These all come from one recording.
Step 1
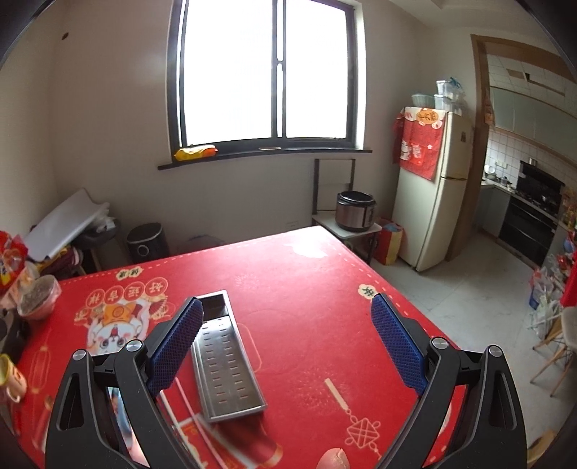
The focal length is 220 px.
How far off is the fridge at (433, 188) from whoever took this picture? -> 1377mm
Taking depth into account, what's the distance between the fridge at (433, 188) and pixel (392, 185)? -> 537mm
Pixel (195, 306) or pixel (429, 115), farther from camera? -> Pixel (429, 115)
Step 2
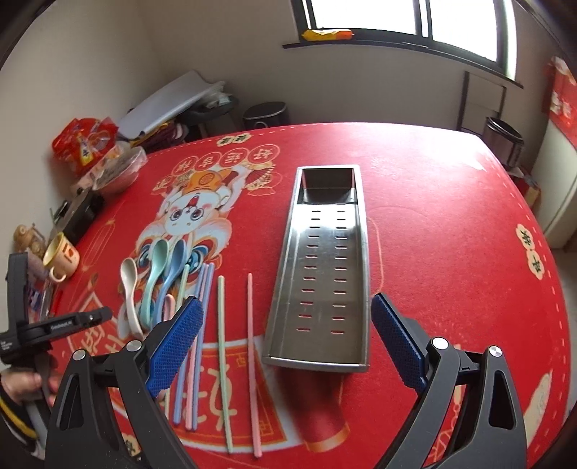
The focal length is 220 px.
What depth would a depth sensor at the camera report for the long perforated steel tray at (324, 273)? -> 268mm
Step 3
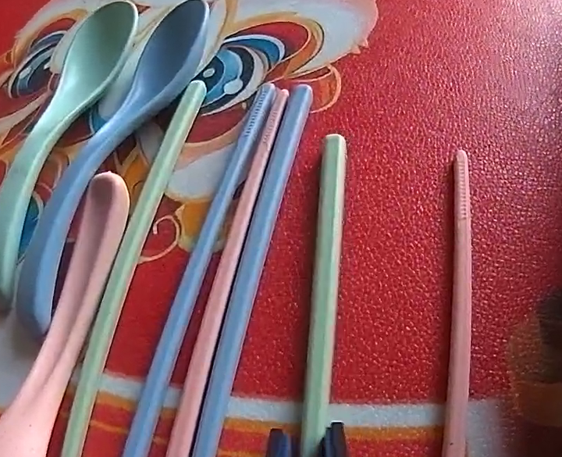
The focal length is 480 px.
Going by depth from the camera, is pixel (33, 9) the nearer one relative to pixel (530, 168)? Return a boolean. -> False
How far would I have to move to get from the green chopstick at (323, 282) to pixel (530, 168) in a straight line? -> 85mm
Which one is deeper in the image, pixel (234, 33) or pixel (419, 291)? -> Pixel (234, 33)
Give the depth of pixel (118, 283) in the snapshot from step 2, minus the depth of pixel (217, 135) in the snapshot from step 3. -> 142mm
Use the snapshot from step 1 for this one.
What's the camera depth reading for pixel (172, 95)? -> 987mm
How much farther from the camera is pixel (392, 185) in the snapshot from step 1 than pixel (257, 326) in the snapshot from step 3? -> 1750mm
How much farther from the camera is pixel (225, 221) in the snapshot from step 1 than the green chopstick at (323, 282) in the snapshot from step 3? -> 1292mm
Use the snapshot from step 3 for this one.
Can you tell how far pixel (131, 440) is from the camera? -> 123mm
